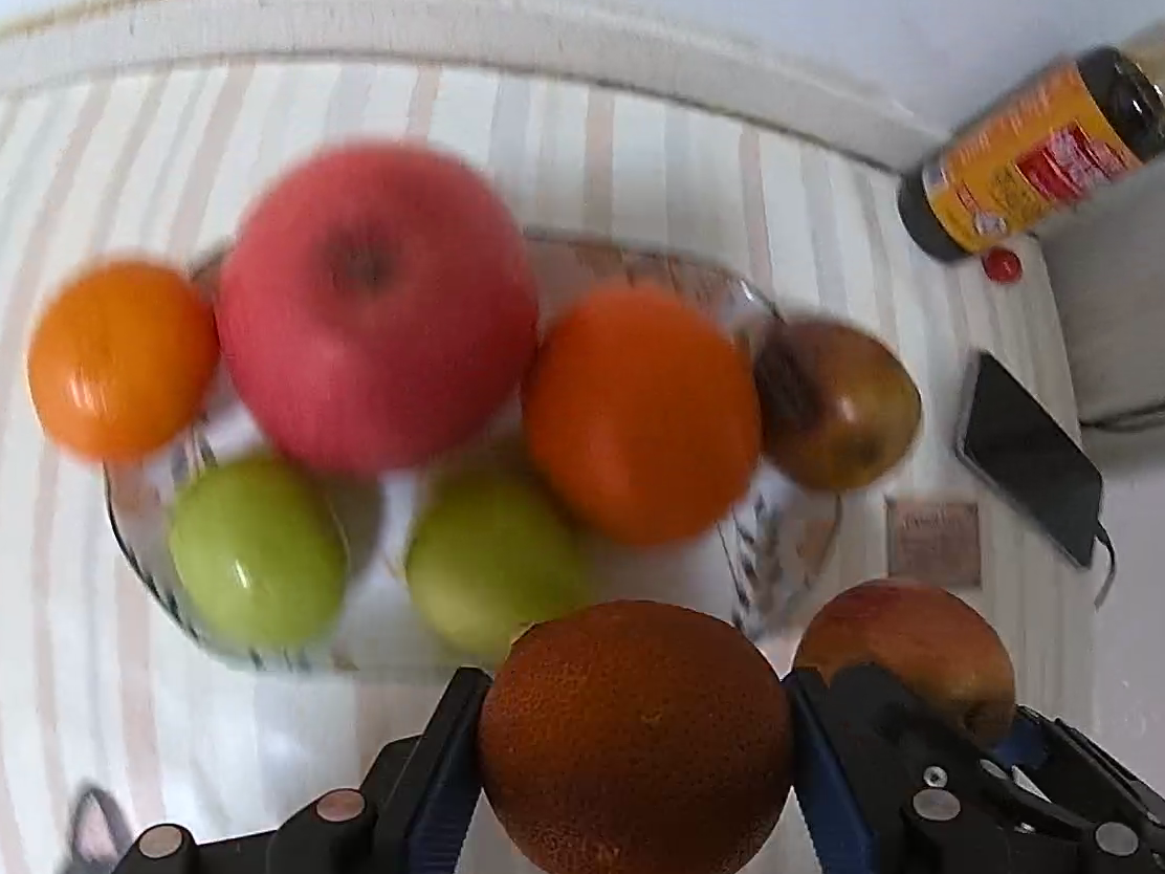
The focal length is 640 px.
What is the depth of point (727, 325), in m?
0.25
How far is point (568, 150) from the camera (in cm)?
25.9
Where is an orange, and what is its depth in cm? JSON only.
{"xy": [642, 420], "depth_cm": 17.3}
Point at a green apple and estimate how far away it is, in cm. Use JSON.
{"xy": [259, 552], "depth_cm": 15.0}
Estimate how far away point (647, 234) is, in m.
0.27
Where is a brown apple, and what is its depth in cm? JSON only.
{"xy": [910, 629], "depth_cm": 15.6}
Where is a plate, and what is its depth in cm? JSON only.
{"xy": [760, 562], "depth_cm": 25.1}
